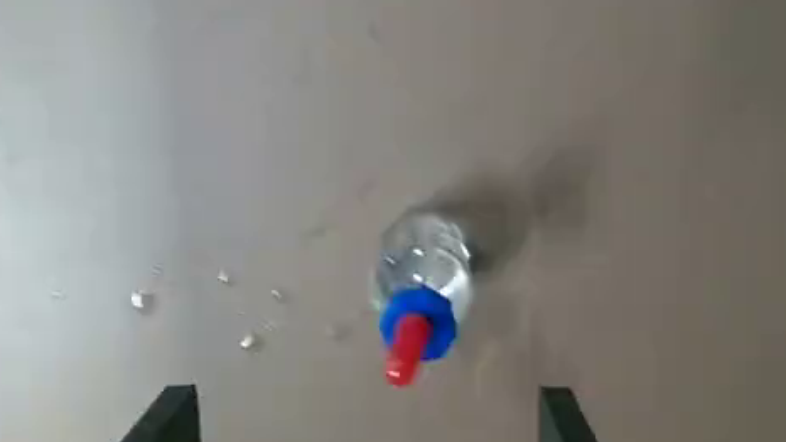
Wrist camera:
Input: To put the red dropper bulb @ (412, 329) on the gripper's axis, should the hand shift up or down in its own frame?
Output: down
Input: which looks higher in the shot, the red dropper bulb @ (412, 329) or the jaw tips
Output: the red dropper bulb @ (412, 329)
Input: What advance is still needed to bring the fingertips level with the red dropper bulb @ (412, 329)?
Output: approximately 13.4 centimetres
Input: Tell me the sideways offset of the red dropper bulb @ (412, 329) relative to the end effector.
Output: 1.0 centimetres right
